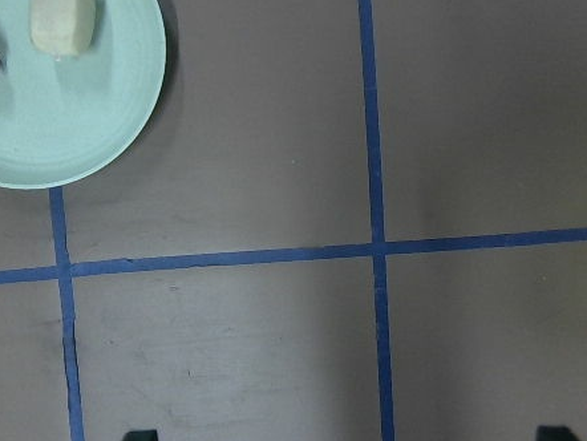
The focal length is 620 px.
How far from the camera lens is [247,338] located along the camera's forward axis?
490mm

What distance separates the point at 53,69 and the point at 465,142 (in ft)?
1.034

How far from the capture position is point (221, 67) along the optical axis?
1.535 ft

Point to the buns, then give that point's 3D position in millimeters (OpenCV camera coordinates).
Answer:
[63,8], at (-159, -147, 431)

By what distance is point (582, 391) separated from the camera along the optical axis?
1.626 feet

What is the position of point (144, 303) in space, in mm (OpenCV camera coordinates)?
(-117, 65, 487)

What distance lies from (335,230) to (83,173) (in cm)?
19.2

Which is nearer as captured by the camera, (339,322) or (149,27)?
(149,27)

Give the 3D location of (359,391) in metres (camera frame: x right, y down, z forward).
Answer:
(0.052, 0.136, 0.495)

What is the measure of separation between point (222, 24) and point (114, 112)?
10.4 centimetres

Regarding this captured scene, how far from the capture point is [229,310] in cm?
48.8

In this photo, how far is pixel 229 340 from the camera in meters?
0.490

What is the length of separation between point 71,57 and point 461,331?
36.6cm

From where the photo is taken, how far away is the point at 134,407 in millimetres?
495

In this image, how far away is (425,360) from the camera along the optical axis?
493mm

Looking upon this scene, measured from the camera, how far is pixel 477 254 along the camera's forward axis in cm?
48.4
